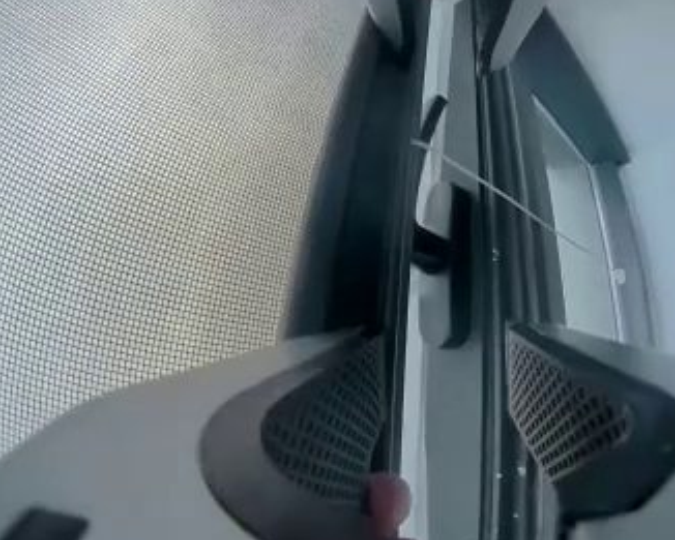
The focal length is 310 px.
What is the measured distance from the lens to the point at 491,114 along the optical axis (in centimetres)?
22.0

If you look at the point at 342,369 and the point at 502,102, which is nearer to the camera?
the point at 342,369

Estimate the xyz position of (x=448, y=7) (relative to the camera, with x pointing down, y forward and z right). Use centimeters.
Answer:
(-34.5, 29.9, 12.6)

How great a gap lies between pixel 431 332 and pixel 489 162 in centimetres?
13.6

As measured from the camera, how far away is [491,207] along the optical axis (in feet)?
0.667

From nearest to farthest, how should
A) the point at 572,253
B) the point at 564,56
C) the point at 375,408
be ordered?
the point at 375,408 < the point at 564,56 < the point at 572,253

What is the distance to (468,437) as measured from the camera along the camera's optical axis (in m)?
0.183

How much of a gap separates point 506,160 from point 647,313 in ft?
2.228

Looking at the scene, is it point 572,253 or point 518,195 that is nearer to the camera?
point 518,195

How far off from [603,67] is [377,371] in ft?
2.262

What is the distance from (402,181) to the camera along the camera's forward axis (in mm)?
132

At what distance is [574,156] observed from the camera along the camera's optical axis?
612 millimetres

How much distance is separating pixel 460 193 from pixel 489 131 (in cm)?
6.8

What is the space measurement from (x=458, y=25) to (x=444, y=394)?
0.386m

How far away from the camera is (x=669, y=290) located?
1.596 ft

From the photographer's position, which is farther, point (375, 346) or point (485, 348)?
point (485, 348)

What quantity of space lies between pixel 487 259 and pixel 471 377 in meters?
0.079

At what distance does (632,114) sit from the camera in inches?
17.68

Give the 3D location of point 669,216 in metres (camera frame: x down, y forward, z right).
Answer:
(-0.078, 0.490, 0.807)

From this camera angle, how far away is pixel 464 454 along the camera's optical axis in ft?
0.601

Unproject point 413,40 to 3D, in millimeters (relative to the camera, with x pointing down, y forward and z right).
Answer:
(-120, 132, 33)

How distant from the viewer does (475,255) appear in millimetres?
205

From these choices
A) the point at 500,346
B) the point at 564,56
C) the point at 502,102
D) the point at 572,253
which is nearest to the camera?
the point at 500,346
